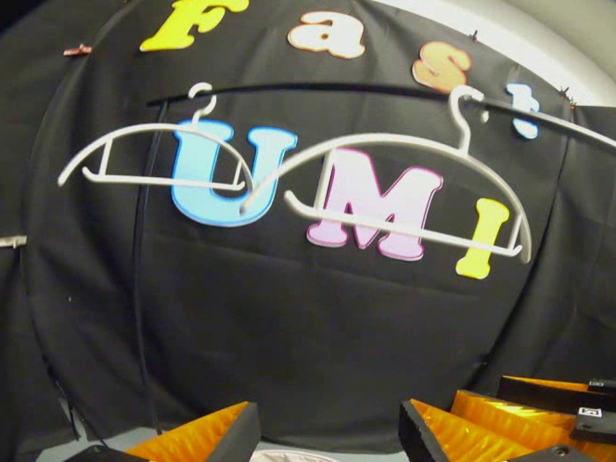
- Estimate the distance between the camera and pixel 318,140. [inches]
- 29.7 in.
- Guess how far pixel 372,240 is from the lens. [inches]
- 30.9 in.
- So how far is pixel 219,176 from pixel 460,367 (inches)?
- 43.3 in.
- Is pixel 219,176 more than 70 in from where the picture was taken? (yes/no)
- No.
- Checking: how far is pixel 513,81 from pixel 485,213 (inches)?
- 24.5 in.
- What's the z-distance of pixel 485,213 from the camera (inches)?
- 31.9 in.
